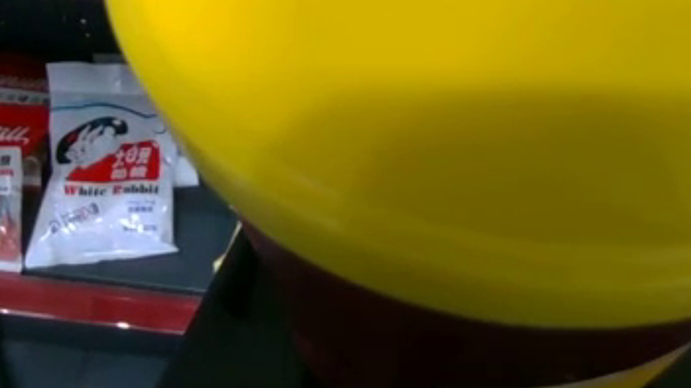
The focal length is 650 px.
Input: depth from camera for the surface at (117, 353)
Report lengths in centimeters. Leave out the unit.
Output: 99.7
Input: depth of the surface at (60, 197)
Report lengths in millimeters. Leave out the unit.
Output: 643
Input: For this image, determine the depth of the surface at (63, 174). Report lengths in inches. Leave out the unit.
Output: 25.5
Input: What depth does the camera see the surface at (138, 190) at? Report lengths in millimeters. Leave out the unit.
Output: 650
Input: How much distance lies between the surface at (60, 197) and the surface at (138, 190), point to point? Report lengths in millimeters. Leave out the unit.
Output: 73
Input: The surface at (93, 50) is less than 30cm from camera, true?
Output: no
